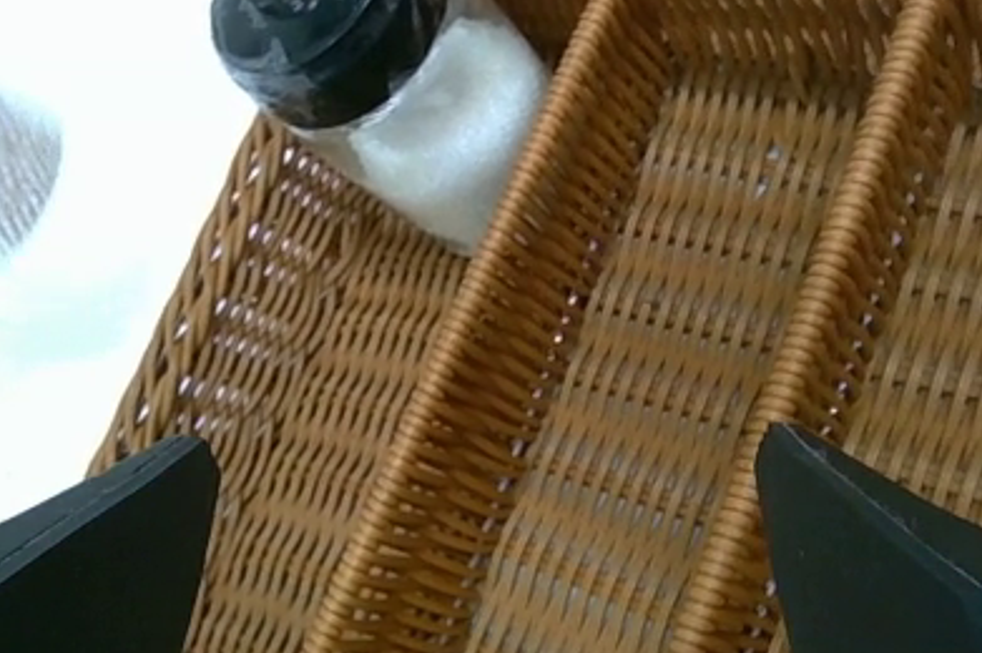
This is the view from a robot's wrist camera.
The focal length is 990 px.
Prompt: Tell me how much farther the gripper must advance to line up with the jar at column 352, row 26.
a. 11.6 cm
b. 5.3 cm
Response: a

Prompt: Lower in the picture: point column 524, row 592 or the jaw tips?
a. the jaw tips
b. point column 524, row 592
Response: b

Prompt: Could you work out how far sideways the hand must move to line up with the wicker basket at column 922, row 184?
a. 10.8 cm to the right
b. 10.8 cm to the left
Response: a

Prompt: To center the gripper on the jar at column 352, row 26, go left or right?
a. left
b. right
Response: a

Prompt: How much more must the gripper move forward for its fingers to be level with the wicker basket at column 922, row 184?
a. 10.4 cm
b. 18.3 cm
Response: a

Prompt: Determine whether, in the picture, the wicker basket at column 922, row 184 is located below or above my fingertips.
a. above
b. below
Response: a

